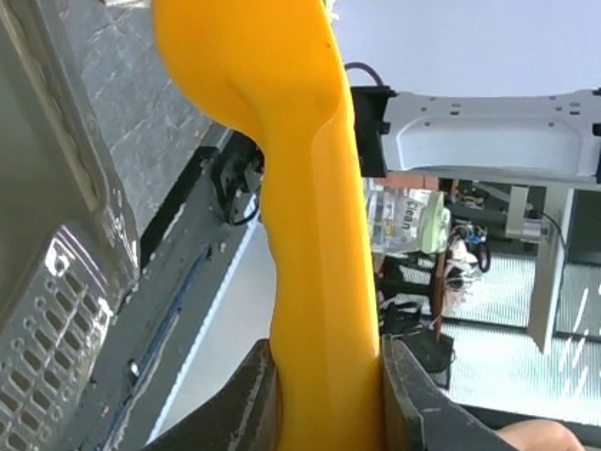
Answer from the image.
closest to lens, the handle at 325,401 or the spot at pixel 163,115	handle at 325,401
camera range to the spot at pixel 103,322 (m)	0.31
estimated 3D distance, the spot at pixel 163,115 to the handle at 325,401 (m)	0.42
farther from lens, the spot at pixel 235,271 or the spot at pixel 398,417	spot at pixel 235,271
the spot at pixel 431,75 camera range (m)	0.91
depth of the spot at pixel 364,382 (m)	0.12
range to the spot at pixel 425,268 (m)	4.06
